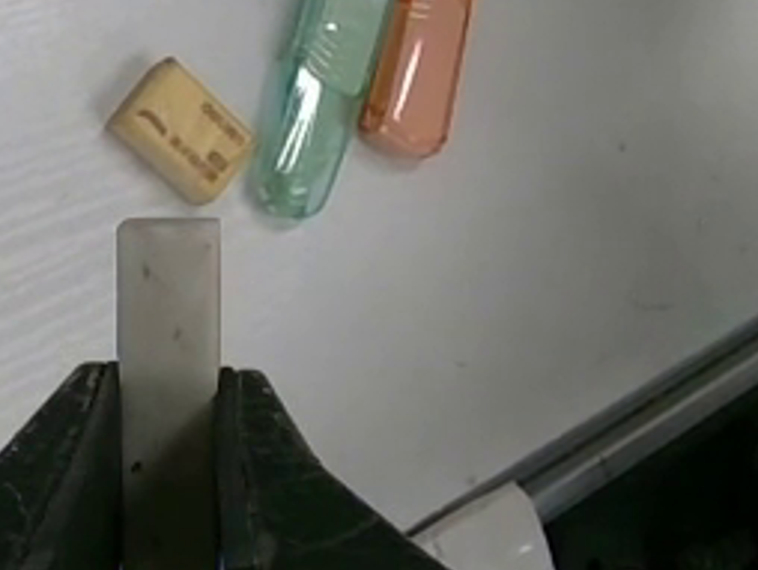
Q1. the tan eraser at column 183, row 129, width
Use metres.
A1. My estimate is 0.024 metres.

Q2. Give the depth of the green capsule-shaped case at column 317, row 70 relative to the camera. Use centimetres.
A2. Maybe 31.5 centimetres.

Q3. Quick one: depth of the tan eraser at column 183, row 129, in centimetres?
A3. That's 29.5 centimetres.

